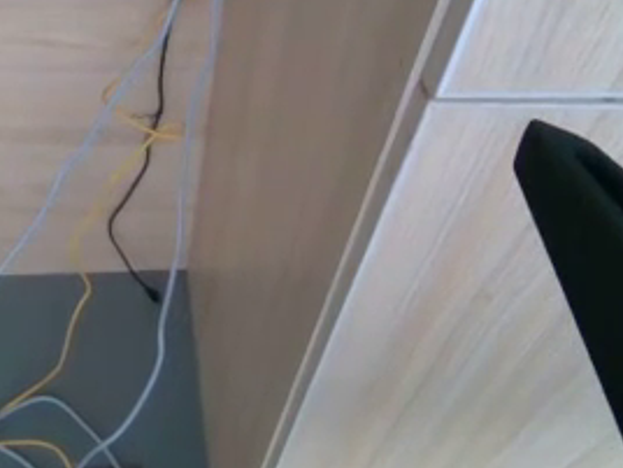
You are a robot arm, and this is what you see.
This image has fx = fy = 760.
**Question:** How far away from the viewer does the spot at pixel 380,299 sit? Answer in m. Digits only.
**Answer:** 0.508

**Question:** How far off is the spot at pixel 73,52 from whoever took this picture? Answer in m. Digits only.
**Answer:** 0.893

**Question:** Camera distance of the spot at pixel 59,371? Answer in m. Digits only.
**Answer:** 1.105

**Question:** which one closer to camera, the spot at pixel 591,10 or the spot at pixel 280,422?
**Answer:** spot at pixel 591,10

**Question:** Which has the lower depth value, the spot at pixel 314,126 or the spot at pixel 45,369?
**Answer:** spot at pixel 314,126

